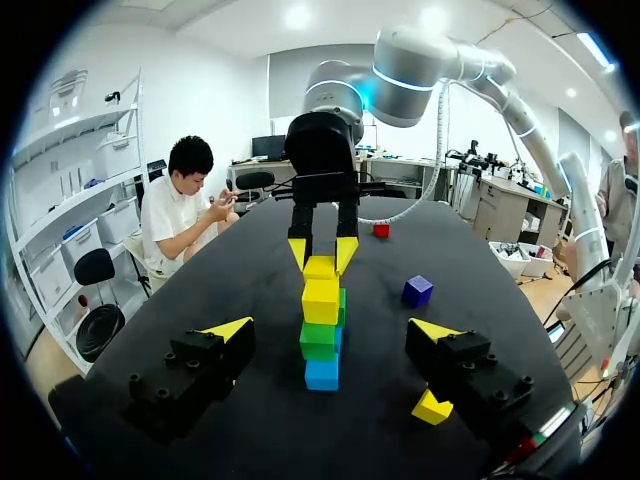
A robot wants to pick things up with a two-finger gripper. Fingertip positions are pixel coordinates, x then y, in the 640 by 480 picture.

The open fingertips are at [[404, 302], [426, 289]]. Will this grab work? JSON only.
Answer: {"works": true}

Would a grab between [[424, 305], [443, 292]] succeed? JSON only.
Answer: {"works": false, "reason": "finger_hits_object"}

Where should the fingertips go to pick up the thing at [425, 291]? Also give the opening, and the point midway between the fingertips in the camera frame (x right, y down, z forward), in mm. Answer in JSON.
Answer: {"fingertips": [[401, 285], [422, 313]], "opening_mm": 64, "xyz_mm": [119, 78, 283]}

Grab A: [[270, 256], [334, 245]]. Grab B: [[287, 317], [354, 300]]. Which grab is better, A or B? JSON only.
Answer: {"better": "B", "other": "off_balance"}

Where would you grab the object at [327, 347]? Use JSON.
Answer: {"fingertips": [[293, 306], [350, 299]]}

